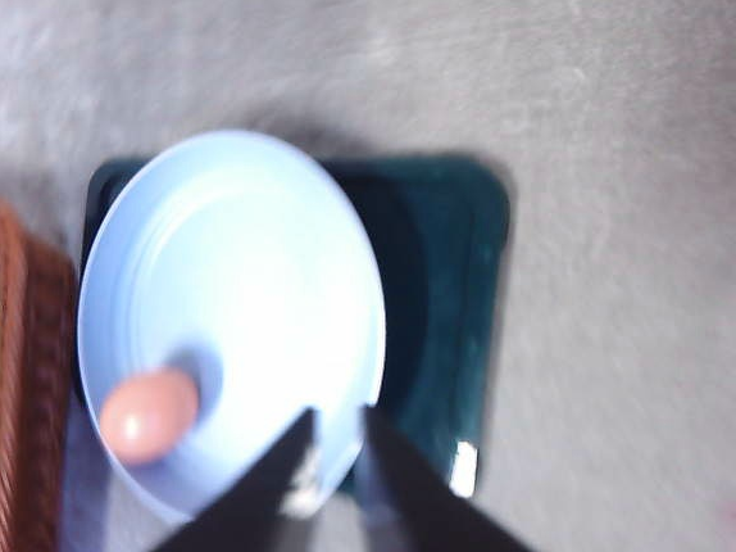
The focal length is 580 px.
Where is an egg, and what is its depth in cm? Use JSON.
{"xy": [150, 410], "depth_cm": 29.2}
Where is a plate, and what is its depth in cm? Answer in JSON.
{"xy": [230, 272], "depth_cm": 31.0}
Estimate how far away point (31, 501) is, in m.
0.356
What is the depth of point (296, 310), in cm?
28.9
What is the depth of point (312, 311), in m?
0.284
